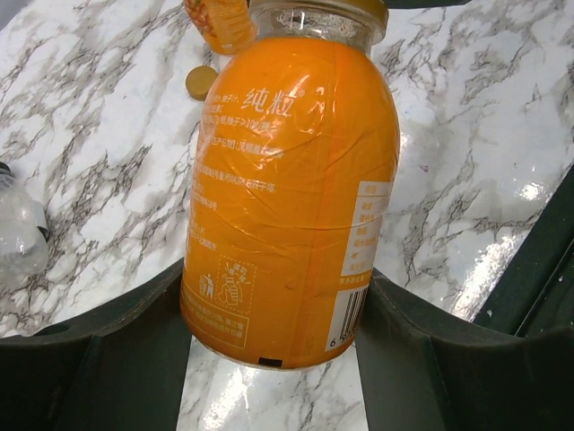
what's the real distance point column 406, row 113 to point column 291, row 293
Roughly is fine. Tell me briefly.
Somewhere around 0.32 m.
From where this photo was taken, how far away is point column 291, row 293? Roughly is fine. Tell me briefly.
0.09 m or so.
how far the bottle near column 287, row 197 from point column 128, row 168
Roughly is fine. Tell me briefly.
Best guess: 0.37 m.
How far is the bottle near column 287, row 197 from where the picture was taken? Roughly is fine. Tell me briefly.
Estimated at 0.09 m.
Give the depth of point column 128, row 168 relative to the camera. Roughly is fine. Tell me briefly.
About 0.40 m.
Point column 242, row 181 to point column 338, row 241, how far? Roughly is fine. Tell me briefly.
Best guess: 0.03 m.
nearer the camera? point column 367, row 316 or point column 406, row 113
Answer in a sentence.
That's point column 367, row 316.
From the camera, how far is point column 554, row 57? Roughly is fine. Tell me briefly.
0.35 m, roughly.
